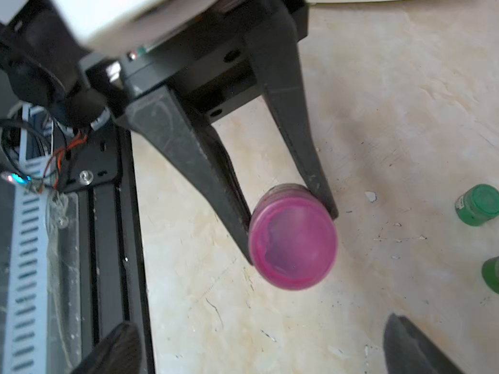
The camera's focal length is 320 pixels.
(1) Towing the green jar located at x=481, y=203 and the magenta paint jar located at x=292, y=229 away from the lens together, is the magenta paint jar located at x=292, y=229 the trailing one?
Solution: yes
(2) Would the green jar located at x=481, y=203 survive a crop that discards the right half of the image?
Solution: no
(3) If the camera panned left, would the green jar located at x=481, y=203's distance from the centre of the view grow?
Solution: yes
